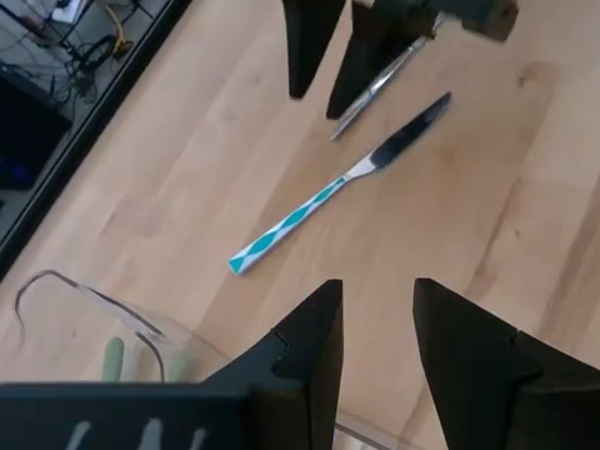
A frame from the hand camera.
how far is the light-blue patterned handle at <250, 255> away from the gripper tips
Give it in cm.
24.7
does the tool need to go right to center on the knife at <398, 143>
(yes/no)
Yes
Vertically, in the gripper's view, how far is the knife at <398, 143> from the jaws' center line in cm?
up by 0.9
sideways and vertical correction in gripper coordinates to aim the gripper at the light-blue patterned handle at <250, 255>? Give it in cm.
left by 8.5; down by 8.2
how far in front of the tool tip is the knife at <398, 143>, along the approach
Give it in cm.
24.1
